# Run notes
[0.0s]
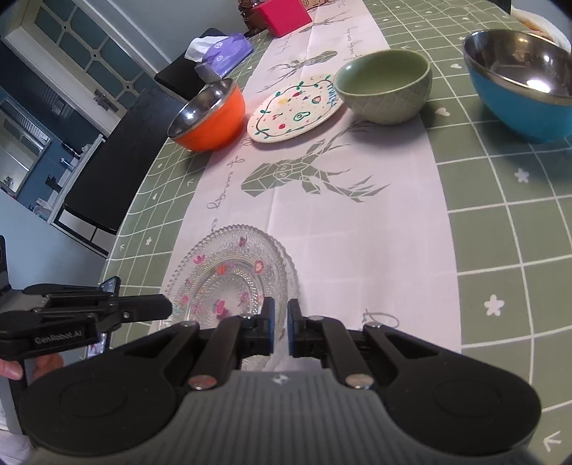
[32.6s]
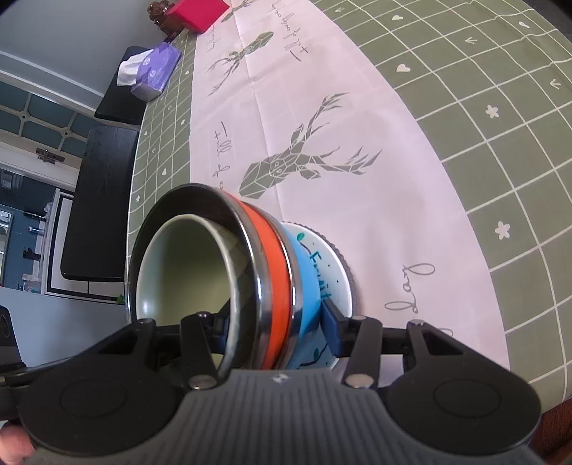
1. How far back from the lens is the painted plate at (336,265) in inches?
7.6
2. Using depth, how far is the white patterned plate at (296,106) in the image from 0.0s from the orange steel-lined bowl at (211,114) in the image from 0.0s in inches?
4.4
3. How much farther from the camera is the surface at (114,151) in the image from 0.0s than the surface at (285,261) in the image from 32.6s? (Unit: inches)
15.3
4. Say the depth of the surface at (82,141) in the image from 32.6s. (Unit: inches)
52.0
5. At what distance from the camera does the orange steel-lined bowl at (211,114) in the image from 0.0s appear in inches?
12.2
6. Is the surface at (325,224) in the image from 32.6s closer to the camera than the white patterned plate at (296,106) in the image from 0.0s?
yes
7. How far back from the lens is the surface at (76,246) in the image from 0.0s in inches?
54.5
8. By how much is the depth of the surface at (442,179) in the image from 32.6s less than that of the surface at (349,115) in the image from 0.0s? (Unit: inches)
3.5
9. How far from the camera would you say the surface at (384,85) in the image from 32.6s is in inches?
8.9
